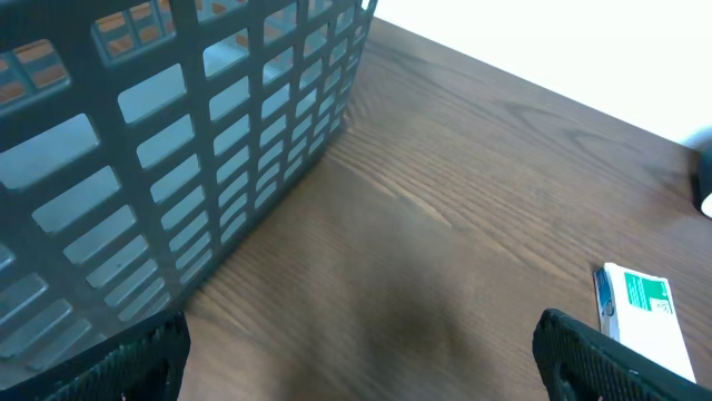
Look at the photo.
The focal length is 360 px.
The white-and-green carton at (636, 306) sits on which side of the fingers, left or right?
right
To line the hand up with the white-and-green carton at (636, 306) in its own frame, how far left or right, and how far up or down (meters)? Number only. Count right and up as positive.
[0.232, -0.138]
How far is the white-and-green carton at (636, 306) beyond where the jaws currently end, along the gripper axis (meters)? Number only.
0.158
